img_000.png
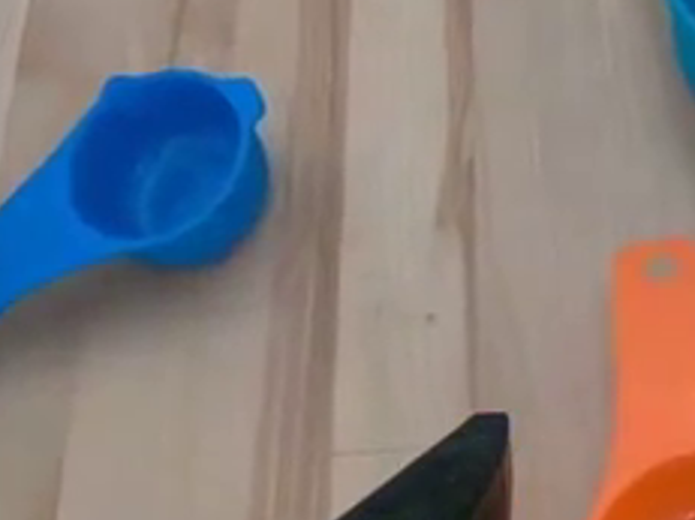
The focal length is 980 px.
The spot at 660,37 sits 13.0 inches from the camera.
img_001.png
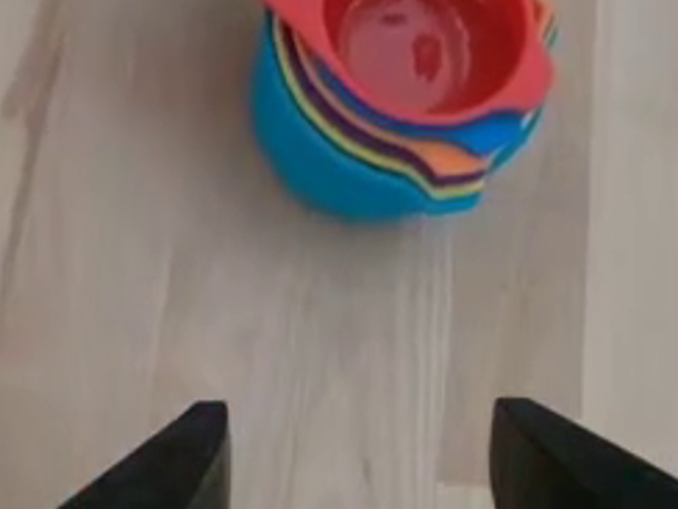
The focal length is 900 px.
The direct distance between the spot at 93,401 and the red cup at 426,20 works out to 5.8 inches.
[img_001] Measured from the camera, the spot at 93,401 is 10.3 inches away.
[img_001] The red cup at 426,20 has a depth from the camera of 10.4 inches.
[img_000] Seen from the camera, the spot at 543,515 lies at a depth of 11.1 inches.
